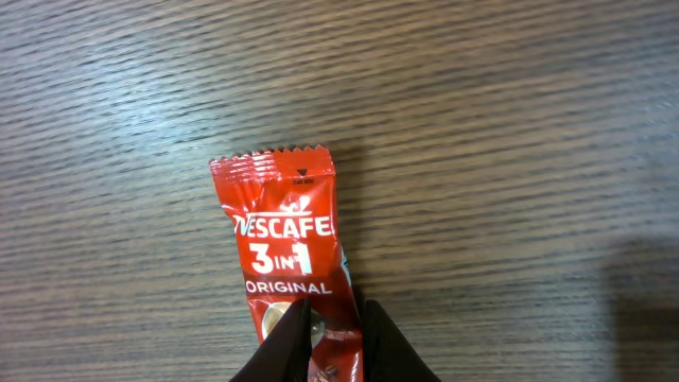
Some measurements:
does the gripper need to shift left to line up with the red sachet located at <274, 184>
Yep
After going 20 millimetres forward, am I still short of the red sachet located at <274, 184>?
Nope
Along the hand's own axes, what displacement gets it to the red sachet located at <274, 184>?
Left: 15 millimetres, up: 36 millimetres, forward: 8 millimetres
